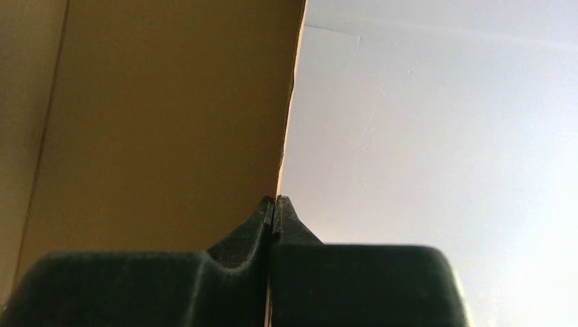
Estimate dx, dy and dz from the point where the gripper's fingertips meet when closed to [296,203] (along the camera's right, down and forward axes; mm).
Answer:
(23, 59, 471)

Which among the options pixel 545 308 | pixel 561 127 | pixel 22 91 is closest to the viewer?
pixel 22 91

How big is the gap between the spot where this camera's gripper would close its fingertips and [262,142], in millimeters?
60

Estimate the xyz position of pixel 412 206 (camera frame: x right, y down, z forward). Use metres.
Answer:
(0.245, 0.080, 0.589)

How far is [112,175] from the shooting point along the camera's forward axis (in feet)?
0.685

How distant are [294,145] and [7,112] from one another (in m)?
0.450

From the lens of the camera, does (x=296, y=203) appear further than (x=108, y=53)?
Yes

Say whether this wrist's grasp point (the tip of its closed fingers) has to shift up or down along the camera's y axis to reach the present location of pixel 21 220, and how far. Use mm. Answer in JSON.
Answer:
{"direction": "down", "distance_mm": 21}

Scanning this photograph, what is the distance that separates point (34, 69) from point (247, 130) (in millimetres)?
155

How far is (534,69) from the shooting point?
526 millimetres

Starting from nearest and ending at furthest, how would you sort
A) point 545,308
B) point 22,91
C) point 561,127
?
1. point 22,91
2. point 561,127
3. point 545,308

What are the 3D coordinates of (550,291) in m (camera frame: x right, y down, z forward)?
(0.521, 0.249, 0.585)

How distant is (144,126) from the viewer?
0.207 metres

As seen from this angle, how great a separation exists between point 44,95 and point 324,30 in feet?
1.533

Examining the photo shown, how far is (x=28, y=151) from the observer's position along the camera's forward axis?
20.9 cm

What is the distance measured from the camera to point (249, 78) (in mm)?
201

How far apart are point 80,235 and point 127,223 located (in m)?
0.038

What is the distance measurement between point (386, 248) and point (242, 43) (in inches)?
7.78

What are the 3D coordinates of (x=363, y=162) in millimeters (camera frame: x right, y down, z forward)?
(147, -8, 587)

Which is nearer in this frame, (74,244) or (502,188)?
(74,244)

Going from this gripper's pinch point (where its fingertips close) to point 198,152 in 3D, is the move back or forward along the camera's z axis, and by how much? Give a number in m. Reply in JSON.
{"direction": "forward", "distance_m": 0.054}

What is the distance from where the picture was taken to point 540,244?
1.877 feet

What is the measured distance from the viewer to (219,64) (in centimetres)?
20.4

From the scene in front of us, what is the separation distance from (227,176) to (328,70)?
42.8 cm

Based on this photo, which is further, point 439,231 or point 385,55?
point 439,231

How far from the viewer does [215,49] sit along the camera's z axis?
20.4 centimetres

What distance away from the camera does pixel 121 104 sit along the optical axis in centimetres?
20.9
